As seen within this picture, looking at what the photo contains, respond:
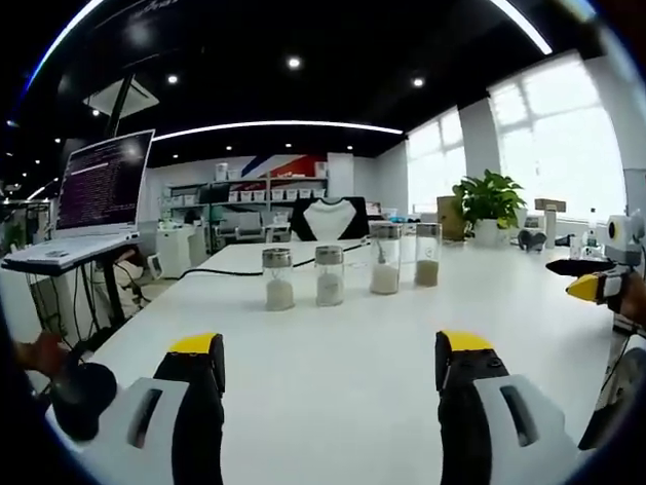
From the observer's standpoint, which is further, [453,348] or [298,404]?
[298,404]

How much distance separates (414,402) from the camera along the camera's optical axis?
12.3 centimetres

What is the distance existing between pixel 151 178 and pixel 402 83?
20.996 feet

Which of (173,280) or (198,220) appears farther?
(198,220)

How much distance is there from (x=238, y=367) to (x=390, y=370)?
146 millimetres

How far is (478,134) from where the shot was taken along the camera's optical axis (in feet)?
6.971

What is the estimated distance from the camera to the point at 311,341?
229mm

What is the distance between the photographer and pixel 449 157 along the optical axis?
2.889 m

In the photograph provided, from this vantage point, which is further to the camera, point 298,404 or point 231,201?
point 231,201

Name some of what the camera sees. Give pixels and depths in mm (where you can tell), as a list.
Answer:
- short bottle [276,281]: 305 mm
- potted plant [486,201]: 772 mm
- white table [334,375]: 169 mm
- laptop [93,195]

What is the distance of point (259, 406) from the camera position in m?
0.127

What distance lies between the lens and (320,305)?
33.1 cm

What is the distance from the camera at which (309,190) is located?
16.883 ft

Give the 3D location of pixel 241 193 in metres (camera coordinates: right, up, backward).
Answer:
(-1.997, 1.187, -4.938)

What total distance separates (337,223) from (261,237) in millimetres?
3245

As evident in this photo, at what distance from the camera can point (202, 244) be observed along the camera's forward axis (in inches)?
146.47

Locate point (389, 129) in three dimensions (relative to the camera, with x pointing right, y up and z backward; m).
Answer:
(1.295, 2.212, -3.682)

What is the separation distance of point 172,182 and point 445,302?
20.855ft
